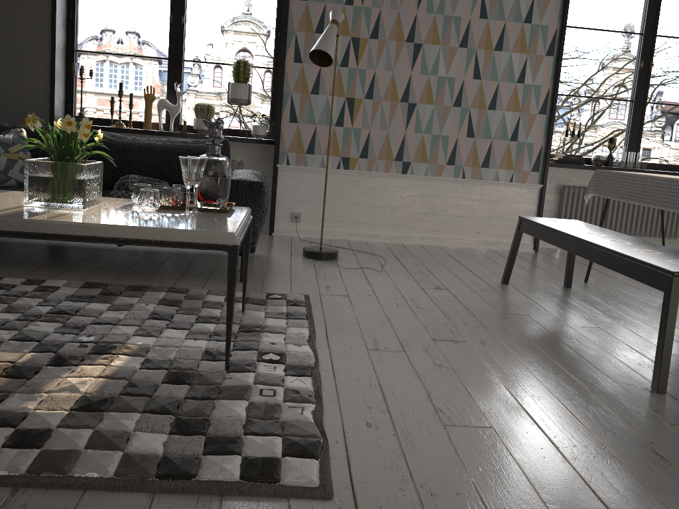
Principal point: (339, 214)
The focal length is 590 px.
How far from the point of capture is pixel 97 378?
74.2 inches

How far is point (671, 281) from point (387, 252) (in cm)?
253

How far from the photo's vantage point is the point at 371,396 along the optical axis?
6.48 ft

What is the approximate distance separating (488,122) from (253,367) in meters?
3.56

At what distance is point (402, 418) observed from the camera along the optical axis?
1.84 meters

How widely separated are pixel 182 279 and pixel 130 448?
1.85m

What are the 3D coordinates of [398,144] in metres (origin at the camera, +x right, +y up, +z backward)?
(0.50, 0.59, -4.95)

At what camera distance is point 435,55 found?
4874mm

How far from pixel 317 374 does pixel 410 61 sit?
340 centimetres

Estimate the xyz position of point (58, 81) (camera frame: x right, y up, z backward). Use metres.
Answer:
(-2.25, 1.06, -4.69)

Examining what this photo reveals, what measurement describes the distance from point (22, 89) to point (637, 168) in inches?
205

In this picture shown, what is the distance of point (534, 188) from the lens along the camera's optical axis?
5.08m

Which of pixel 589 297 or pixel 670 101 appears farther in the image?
pixel 670 101

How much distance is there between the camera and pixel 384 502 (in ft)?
4.59

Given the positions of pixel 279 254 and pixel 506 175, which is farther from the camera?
pixel 506 175

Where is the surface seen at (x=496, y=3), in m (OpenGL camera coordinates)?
(1.30, 1.75, -4.86)

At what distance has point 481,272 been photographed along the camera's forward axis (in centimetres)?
411

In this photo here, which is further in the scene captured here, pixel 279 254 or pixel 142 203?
pixel 279 254

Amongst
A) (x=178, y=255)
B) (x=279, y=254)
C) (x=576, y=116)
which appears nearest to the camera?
(x=178, y=255)

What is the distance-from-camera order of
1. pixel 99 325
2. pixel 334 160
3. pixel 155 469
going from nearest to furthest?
1. pixel 155 469
2. pixel 99 325
3. pixel 334 160

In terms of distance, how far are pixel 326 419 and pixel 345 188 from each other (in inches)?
129

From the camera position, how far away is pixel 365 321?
110 inches

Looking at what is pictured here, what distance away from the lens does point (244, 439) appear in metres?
1.59
